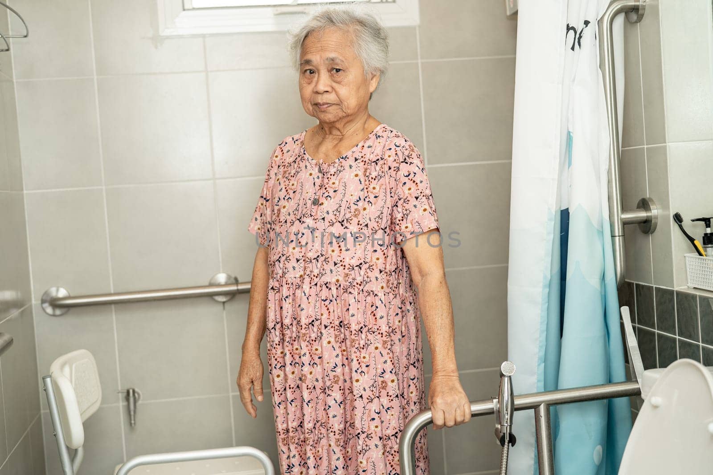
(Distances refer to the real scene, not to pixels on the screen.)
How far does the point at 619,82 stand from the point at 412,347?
0.83m

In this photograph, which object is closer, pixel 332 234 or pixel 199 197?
pixel 332 234

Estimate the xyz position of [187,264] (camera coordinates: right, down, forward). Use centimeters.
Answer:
(-53, 8, 199)

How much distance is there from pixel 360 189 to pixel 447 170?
2.18 feet

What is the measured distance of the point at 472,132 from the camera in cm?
205

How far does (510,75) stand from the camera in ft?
6.72

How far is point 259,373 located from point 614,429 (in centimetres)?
87

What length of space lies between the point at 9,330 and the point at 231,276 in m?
0.62

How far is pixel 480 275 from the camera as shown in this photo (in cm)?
208

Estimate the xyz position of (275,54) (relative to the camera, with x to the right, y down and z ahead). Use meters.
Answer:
(-0.25, -0.57, 1.98)

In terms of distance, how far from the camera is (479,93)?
2.04 metres

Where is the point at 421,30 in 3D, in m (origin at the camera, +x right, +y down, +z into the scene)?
(0.20, -0.65, 2.01)

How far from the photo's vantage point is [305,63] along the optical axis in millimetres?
1496

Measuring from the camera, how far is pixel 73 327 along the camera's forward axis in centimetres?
196

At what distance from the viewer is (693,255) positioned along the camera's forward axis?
1360mm

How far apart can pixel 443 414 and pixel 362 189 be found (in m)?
0.53

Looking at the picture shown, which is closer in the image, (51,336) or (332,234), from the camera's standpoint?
(332,234)

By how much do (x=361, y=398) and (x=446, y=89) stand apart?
1062 millimetres

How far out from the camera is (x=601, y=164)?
1496mm

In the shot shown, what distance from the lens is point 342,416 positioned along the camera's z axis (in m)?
1.47

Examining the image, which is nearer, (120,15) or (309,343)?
(309,343)
